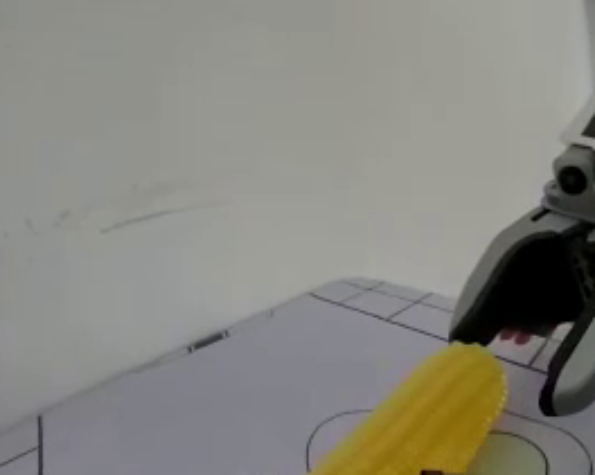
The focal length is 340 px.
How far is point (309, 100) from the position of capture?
0.384m

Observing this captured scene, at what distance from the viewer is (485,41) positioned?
623 millimetres

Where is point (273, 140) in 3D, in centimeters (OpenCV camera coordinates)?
(-2.5, -10.1, 36.1)

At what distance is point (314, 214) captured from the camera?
1.303ft

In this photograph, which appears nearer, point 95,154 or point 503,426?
point 503,426

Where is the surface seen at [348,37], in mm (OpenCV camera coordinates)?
(57, -253, 410)

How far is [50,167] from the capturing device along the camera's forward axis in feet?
0.800

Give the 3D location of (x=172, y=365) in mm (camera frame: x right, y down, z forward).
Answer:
(-112, 108, 279)

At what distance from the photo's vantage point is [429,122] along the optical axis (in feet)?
1.695

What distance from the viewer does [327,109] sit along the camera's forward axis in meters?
0.399

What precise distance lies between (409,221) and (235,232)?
28.1 centimetres

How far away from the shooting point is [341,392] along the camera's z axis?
0.208m

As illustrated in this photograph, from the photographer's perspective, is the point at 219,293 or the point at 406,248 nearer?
the point at 219,293

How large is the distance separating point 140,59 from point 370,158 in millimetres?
286

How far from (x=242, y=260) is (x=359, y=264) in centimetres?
17.0

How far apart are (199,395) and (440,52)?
23.79 inches

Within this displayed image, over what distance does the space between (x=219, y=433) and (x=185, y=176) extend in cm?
21.9

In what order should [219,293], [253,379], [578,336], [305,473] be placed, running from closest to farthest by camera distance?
[578,336] → [305,473] → [253,379] → [219,293]

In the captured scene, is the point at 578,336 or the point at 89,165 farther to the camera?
the point at 89,165

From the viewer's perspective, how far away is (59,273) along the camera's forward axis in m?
0.249

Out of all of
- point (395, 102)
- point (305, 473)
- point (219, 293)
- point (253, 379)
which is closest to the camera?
point (305, 473)

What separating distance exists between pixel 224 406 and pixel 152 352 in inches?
4.58

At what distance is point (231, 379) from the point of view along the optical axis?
0.246 metres
